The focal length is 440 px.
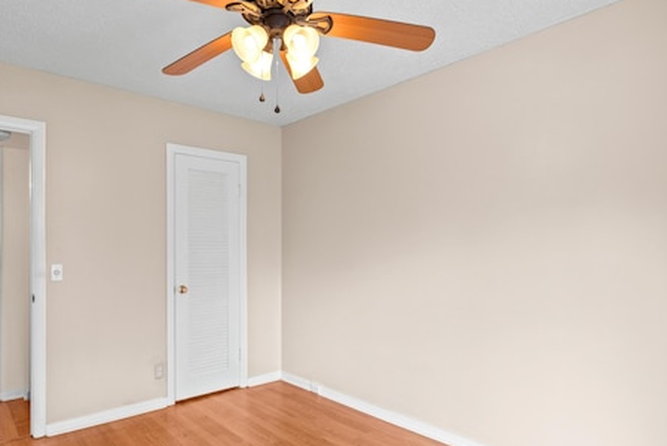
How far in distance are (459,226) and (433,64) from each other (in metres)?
1.08

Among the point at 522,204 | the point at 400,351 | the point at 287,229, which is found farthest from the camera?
the point at 287,229

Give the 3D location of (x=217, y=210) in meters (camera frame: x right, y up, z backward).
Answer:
(-1.04, 0.10, -3.86)

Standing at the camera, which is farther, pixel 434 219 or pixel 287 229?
pixel 287 229

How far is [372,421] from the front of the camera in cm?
324

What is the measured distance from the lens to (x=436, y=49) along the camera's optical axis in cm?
283

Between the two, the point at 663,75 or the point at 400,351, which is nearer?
the point at 663,75

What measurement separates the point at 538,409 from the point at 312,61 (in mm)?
2224

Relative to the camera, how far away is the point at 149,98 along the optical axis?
347 cm

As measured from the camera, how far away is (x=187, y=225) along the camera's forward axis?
3.65m

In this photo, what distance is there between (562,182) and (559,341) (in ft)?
2.86

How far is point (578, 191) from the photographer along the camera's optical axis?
2466 mm

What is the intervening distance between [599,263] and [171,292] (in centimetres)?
295

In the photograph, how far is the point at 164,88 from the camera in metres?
3.32

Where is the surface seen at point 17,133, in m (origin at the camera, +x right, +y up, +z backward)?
(-2.26, 0.64, -3.02)

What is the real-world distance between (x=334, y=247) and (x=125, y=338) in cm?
184

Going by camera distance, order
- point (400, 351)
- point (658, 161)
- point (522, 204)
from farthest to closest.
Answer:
point (400, 351) > point (522, 204) > point (658, 161)

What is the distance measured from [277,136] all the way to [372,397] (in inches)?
102

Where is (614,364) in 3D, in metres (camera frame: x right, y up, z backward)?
(1.41, -0.72, -2.28)

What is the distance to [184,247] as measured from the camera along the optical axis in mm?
3612

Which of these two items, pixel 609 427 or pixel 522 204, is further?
pixel 522 204

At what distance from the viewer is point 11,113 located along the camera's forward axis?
2.80m

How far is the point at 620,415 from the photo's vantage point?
2.24 meters
